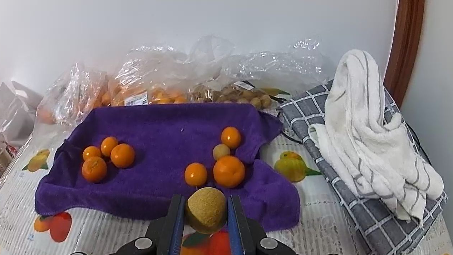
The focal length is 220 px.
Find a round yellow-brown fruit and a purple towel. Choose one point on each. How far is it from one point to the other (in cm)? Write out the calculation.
Round yellow-brown fruit: pixel (206, 215), depth ≈ 10.7 cm
Purple towel: pixel (166, 131), depth ≈ 39.6 cm
Difference in the image plane ≈ 9.4 cm
Depth difference = 39.6 - 10.7 = 28.9 cm
Straight-line distance = √(difference in the image plane² + depth difference²) = √(9.4² + 28.9²) = 30.4 cm
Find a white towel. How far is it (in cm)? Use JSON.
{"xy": [369, 131], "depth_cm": 23.1}
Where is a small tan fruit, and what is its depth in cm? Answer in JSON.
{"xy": [221, 151], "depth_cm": 32.0}
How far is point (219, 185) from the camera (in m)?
0.297
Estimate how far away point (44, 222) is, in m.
0.265
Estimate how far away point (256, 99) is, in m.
0.423
